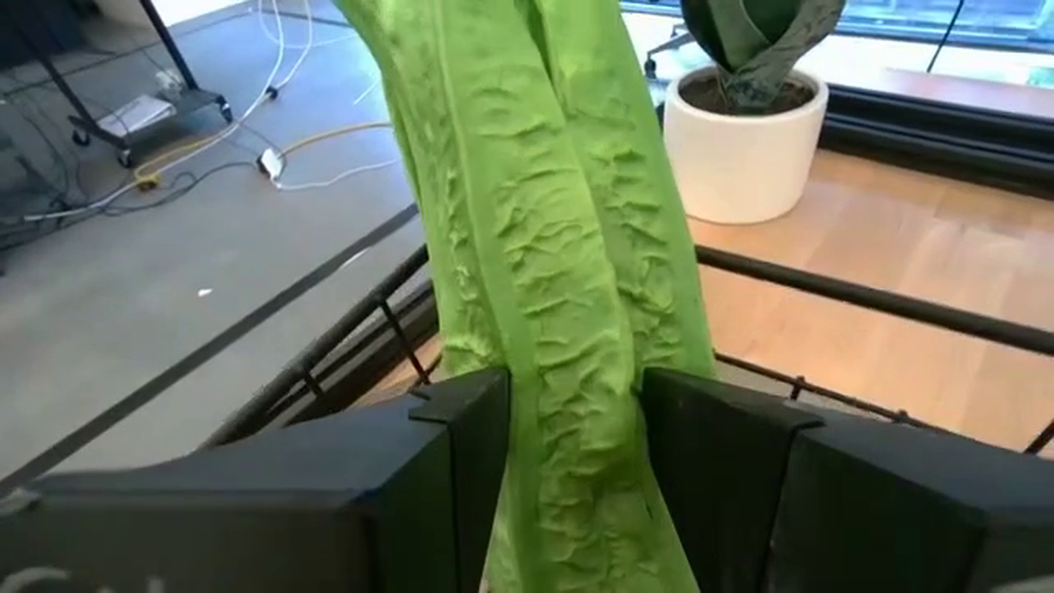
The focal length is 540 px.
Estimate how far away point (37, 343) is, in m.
1.77
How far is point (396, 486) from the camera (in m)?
0.04
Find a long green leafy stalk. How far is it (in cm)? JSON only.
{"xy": [565, 274], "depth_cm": 9.5}
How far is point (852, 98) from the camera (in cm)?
40.2
